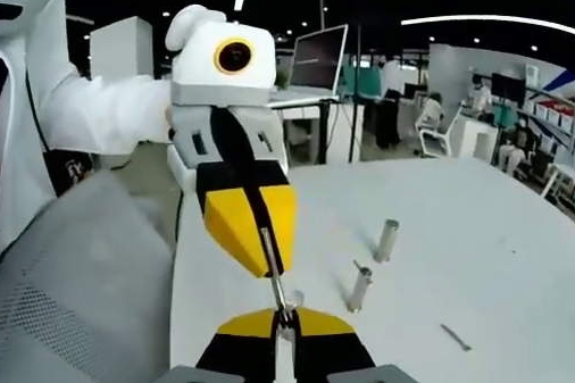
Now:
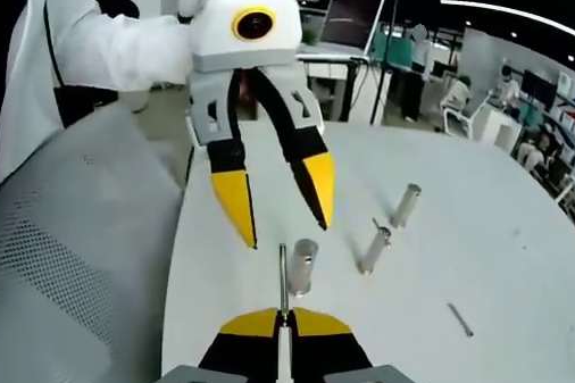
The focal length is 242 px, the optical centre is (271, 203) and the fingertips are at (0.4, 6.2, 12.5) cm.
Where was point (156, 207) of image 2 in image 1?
[148, 267]
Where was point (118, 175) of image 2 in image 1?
[109, 236]
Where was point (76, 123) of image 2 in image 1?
[67, 191]
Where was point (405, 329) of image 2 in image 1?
[398, 356]
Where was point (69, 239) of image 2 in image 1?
[72, 301]
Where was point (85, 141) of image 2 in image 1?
[77, 206]
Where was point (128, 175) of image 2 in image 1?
[119, 236]
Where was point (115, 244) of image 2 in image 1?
[113, 304]
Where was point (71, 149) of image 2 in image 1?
[64, 215]
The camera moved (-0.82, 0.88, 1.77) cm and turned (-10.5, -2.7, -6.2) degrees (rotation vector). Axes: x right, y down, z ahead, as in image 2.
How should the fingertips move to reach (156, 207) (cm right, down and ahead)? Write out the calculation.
In image 1: (148, 267)
Lens distortion: too large to triangulate
Depth by eye ≈ 28.3 cm
Right of the camera ≈ -14.7 cm
Down from the camera ≈ 0.5 cm
Offset = (right, down, depth) − fingertips = (-14.7, 0.5, 28.3) − (0.4, 6.2, 12.5) = (-15.1, -5.7, 15.8) cm
Would closing now pinch that exact spot? no
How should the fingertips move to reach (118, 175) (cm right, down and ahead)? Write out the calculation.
In image 1: (109, 236)
Lens distortion: too large to triangulate
Depth by eye ≈ 23.2 cm
Right of the camera ≈ -17.3 cm
Down from the camera ≈ -3.2 cm
Offset = (right, down, depth) − fingertips = (-17.3, -3.2, 23.2) − (0.4, 6.2, 12.5) = (-17.7, -9.4, 10.7) cm
Would closing now pinch that exact spot? no
